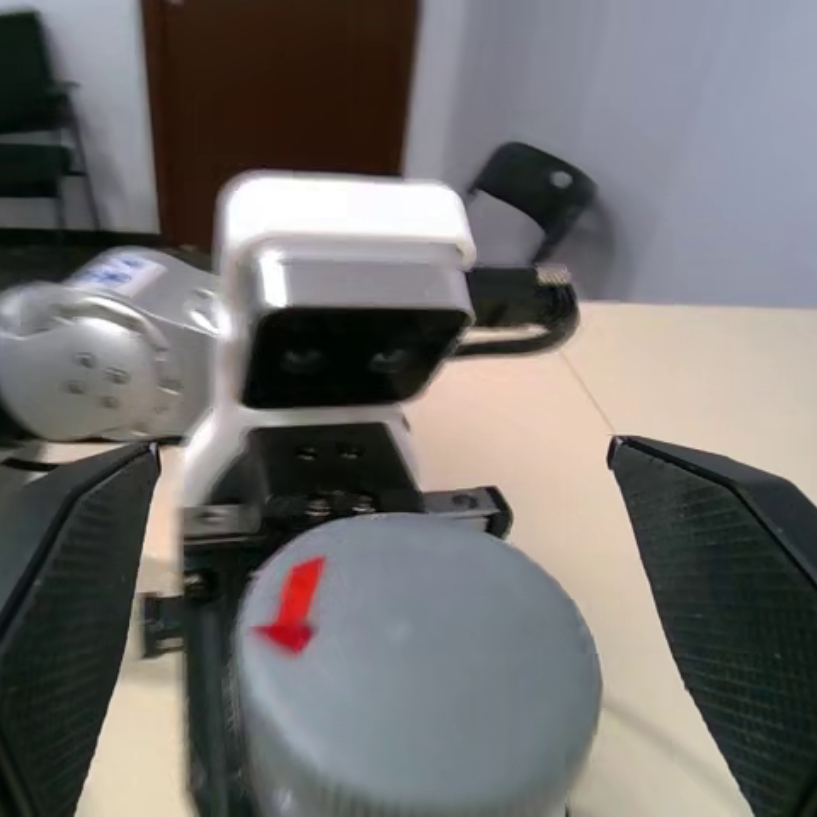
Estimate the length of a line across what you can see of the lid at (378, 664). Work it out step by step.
Physical size ≈ 4.6 cm
Edges: (234, 664), (599, 664)
Size in the image = 599 - 234 = 365 px
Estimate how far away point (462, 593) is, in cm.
8.7
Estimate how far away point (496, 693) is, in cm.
7.6
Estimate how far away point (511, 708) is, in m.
0.076
